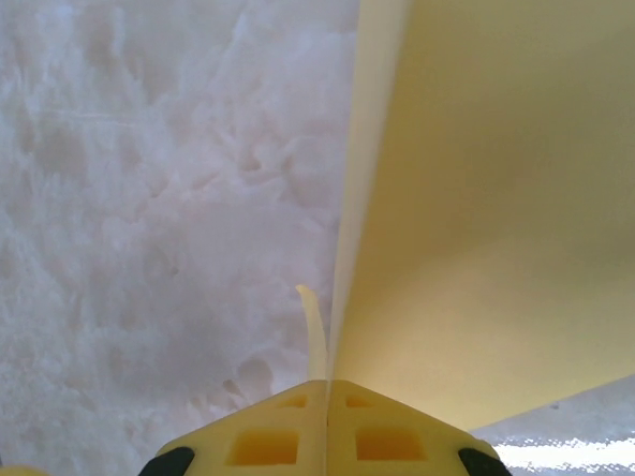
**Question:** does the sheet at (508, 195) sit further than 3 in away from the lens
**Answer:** Yes

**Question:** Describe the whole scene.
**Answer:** The view looks past two yellow gripper fingers, which meet at the bottom of the frame. A smooth yellow sheet-like item fills much of the right side, and a pale, mottled surface lies behind it on the left. A bright glare shows in the lower right corner.

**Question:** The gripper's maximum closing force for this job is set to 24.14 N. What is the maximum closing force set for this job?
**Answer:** 24.14 N

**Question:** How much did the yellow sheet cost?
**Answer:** Can't tell from the photo.

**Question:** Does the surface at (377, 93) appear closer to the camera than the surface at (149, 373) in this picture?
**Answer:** Yes

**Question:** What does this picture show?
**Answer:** A yellow gripper is closed at the edge of a yellow sheet-like item above a pale, mottled surface.

